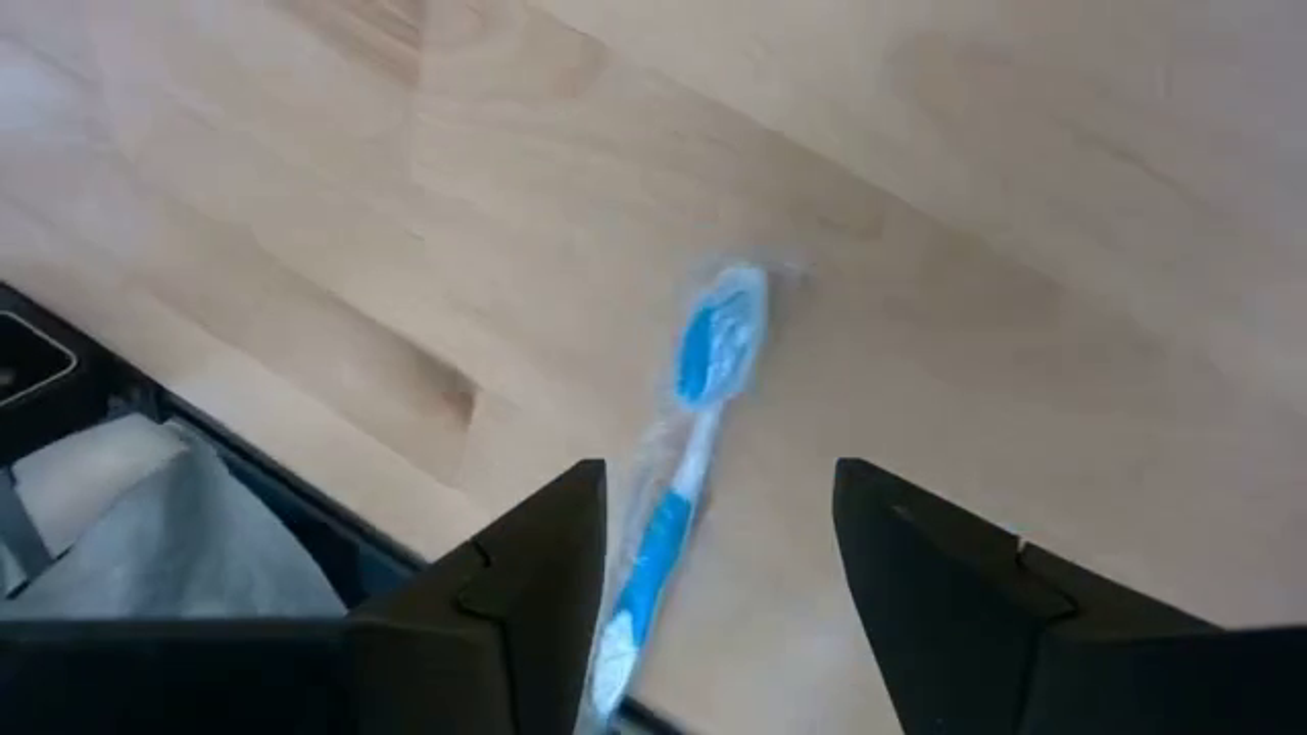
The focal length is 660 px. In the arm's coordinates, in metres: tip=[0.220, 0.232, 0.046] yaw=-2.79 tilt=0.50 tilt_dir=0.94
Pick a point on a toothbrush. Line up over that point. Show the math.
Toothbrush: pixel (723, 335)
Where the gripper would land: (792, 343)
Gap right in the image ≈ -0.015 m
Gap up in the image ≈ -0.001 m
Image right, in the arm's axes = (cos(yaw), sin(yaw)) = (cos(-2.79), sin(-2.79)) = (-0.939, -0.344)
Image up, in the arm's axes = (-sin(yaw), cos(yaw)) = (0.344, -0.939)
Move = gap right × image right + gap up × image up = -0.015 × (-0.939, -0.344) + (-0.001) × (0.344, -0.939) = (0.014, 0.006) m
New position = tip + move = (0.220, 0.232) + (0.014, 0.006) = (0.234, 0.238) m
Length of the move = √(0.014² + 0.006²) = 0.015 m
Already lined up (within 0.02 m)? 0.015 < 0.02, so yes
